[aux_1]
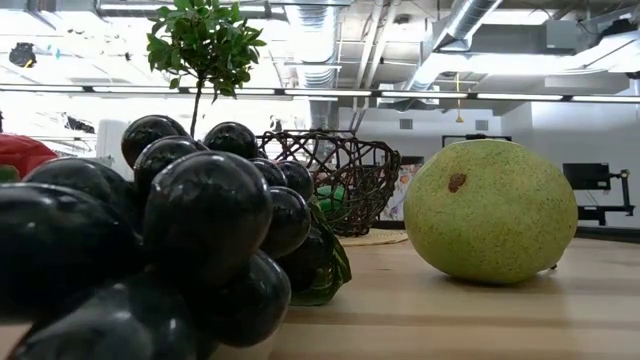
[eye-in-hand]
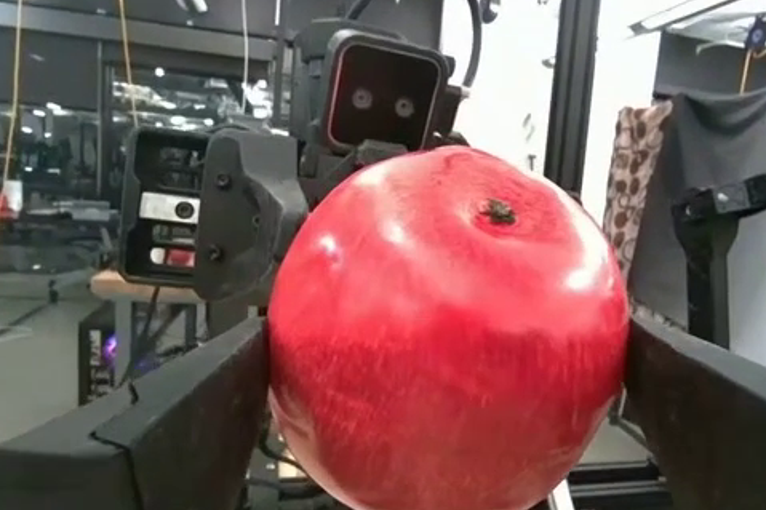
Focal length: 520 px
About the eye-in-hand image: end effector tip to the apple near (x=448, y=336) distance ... 24 millimetres
